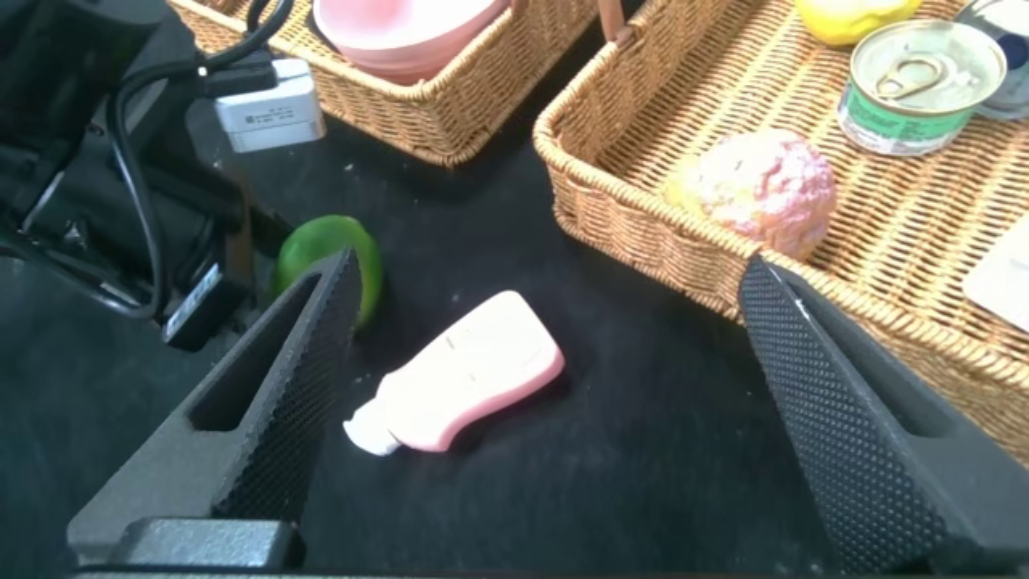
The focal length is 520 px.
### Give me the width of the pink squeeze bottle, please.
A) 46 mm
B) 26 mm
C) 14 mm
A

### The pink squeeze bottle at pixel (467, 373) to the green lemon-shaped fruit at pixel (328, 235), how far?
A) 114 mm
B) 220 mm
A

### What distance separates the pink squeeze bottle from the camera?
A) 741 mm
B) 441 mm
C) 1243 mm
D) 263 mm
D

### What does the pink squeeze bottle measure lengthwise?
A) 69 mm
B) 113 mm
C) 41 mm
B

